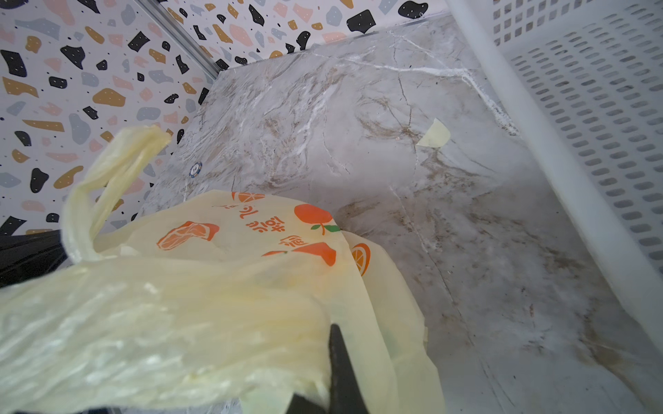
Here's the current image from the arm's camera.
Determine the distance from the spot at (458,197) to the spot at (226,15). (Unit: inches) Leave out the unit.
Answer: 25.6
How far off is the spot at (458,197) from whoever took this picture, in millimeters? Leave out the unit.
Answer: 243
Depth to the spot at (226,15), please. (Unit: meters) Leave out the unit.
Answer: 0.559
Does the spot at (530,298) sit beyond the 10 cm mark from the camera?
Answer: Yes.
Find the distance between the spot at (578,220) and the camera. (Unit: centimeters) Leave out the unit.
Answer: 11.4
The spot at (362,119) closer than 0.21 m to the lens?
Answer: No.
